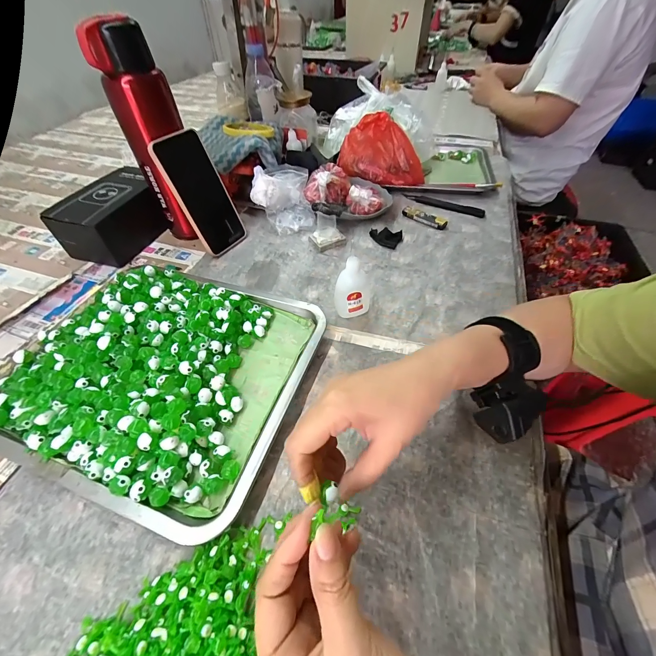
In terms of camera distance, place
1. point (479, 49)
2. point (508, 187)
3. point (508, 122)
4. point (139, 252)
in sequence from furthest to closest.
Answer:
point (479, 49) → point (508, 122) → point (508, 187) → point (139, 252)

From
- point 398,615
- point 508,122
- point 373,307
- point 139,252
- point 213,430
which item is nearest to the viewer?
point 398,615

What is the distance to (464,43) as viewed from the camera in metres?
1.421

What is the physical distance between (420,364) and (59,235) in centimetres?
54.4

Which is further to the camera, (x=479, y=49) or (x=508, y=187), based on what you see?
(x=479, y=49)

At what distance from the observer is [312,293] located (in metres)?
0.426

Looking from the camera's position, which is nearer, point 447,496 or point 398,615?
point 398,615

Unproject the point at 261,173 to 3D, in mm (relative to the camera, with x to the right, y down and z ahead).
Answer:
(-112, -260, 514)

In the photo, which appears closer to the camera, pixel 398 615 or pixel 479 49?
pixel 398 615

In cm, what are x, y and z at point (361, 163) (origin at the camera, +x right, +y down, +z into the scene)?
(6.1, -29.9, 55.6)

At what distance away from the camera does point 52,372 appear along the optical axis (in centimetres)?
30.8

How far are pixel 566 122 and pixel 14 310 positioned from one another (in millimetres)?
1212

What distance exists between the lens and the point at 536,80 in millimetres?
813

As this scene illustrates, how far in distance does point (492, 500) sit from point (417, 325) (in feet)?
0.642

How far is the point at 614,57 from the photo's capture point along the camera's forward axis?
0.680 metres

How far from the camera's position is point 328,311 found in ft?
1.319

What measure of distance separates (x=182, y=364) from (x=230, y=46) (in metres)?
0.765

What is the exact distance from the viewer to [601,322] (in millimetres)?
245

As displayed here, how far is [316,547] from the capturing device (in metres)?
0.156

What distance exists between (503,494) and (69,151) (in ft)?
3.601

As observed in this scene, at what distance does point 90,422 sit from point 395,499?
10.84 inches

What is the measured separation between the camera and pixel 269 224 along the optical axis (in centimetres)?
52.9

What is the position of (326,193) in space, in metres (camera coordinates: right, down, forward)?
(-0.002, -0.232, 0.528)
